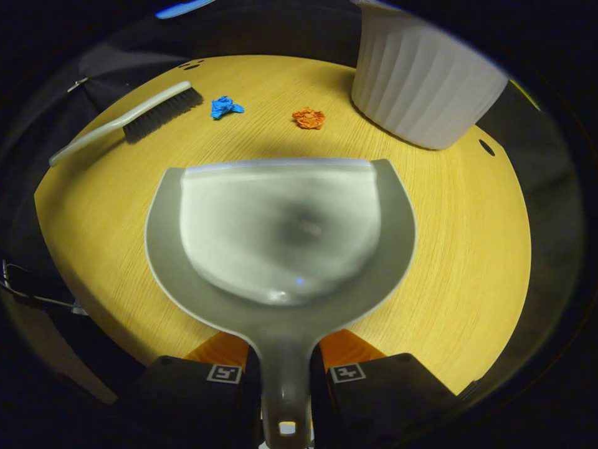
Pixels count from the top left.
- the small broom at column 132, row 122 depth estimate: 17.6 cm
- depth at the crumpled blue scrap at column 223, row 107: 21.2 cm
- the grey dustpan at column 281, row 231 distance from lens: 16.3 cm
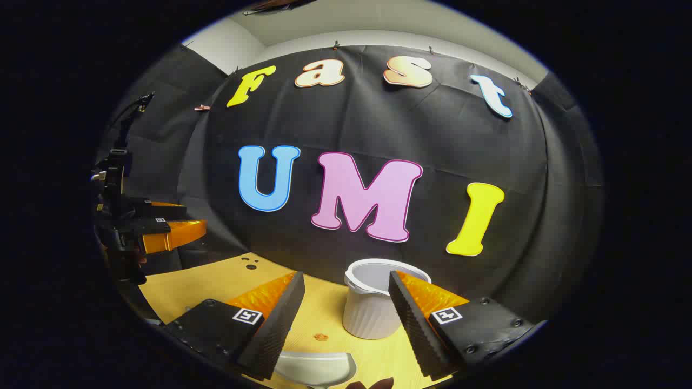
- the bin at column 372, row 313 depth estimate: 29.5 cm
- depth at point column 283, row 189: 61.0 cm
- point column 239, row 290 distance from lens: 43.4 cm
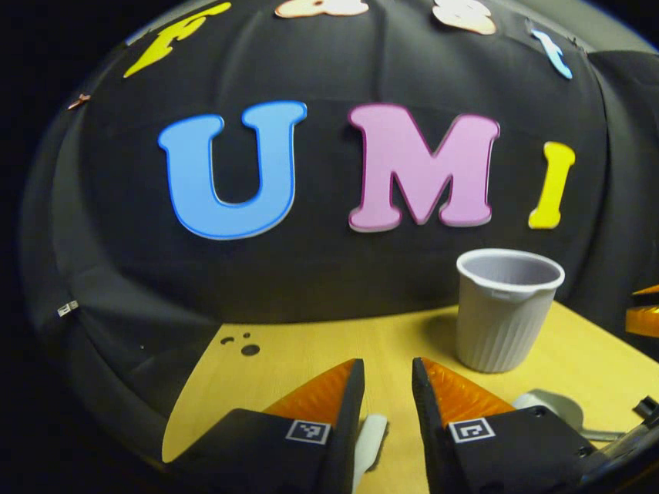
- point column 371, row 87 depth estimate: 30.8 cm
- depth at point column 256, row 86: 30.4 cm
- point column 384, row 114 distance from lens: 32.4 cm
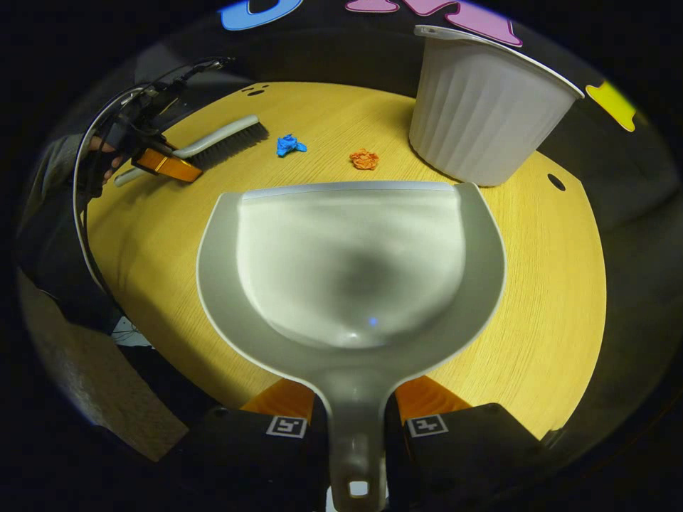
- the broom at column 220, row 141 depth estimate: 28.6 cm
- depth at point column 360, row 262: 16.3 cm
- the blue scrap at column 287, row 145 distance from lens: 29.9 cm
